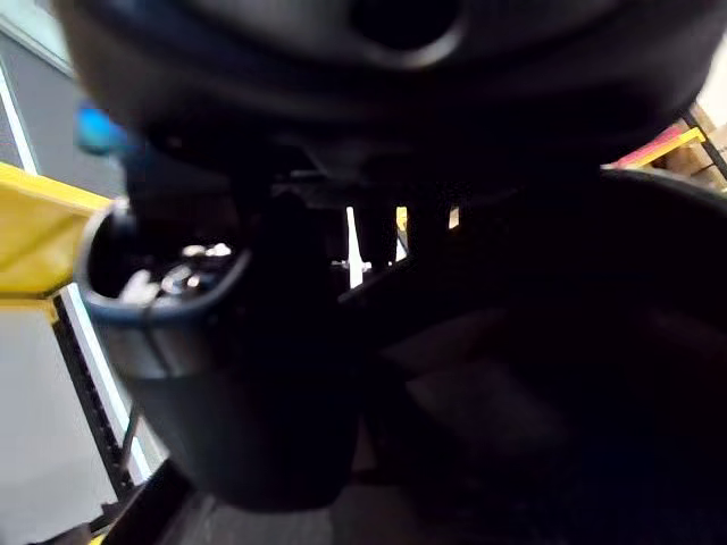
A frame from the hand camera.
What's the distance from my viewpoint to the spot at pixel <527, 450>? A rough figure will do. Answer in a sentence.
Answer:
I'd say 87 mm.
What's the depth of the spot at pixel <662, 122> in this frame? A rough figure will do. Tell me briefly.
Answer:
Approximately 57 mm.
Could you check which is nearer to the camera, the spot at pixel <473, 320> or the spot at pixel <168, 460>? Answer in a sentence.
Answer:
The nearer one is the spot at pixel <473, 320>.
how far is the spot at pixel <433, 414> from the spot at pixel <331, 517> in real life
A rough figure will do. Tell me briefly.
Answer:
40 mm or so.
